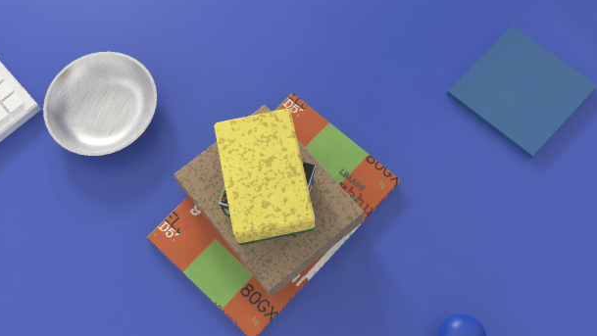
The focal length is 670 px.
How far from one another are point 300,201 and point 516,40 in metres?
0.314

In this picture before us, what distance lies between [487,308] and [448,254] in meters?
0.057

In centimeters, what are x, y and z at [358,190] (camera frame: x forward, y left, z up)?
(63.1, -5.6, -2.1)

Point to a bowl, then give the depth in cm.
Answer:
[100,103], 67.7 cm

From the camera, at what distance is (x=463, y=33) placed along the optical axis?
699mm

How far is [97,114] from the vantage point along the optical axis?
0.673 metres

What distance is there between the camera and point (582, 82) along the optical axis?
0.667 m

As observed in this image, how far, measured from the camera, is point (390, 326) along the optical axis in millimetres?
596

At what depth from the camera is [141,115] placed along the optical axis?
2.188 ft

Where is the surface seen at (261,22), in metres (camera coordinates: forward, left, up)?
(0.711, 0.040, 0.156)

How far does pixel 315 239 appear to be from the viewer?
580 millimetres

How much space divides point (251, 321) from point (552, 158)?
12.66 inches

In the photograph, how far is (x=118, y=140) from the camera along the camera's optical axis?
2.160 feet

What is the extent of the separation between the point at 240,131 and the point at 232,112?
0.140 meters

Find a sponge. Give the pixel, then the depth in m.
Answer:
(264, 177), 0.524 m

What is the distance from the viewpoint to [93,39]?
709mm
